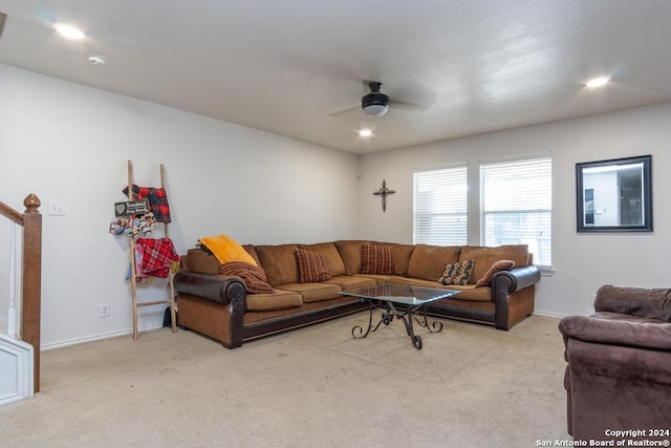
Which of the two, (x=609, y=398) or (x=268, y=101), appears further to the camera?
(x=268, y=101)

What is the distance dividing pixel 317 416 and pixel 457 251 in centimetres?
345

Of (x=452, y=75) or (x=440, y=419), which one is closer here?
(x=440, y=419)

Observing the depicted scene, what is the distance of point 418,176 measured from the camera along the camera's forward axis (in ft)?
19.3

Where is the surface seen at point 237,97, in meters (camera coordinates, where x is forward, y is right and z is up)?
(3.75, -0.98, 1.27)

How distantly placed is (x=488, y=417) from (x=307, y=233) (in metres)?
3.91

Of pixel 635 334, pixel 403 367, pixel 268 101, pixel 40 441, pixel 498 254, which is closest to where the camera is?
pixel 635 334

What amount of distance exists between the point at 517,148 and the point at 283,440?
4.48m

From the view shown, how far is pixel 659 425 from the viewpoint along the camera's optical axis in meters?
1.43

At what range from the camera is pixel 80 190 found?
11.4 feet

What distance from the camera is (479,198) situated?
520 cm

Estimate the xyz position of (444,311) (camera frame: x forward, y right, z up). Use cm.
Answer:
(437, 127, -102)

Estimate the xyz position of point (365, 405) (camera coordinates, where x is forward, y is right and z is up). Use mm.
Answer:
(2266, 181, -1097)

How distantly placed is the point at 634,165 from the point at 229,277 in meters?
4.41

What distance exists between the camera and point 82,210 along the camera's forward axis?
350 centimetres

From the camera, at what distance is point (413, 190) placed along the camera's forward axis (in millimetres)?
5898

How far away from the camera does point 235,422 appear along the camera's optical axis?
6.79 feet

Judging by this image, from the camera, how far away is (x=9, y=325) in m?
2.39

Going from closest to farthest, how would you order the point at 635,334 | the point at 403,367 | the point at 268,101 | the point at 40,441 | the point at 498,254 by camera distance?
1. the point at 635,334
2. the point at 40,441
3. the point at 403,367
4. the point at 268,101
5. the point at 498,254

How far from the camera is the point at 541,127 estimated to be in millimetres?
4691

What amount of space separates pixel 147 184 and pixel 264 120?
152 cm

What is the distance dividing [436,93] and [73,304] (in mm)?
3946

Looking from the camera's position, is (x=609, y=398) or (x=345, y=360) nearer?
(x=609, y=398)
